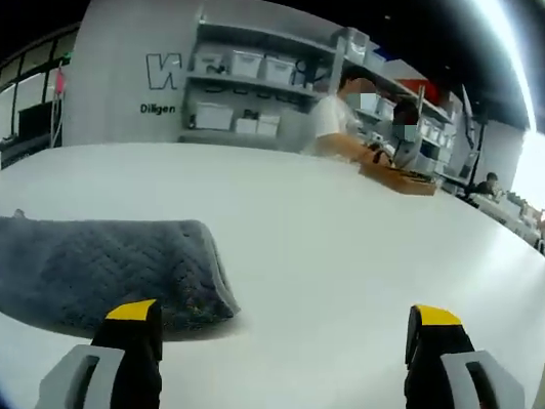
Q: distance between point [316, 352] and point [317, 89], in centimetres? 284.5
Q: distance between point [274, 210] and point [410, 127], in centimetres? 153.9
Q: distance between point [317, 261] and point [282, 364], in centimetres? 14.6
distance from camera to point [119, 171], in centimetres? 45.0
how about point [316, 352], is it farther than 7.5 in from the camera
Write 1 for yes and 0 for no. 0
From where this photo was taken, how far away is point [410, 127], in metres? 1.339
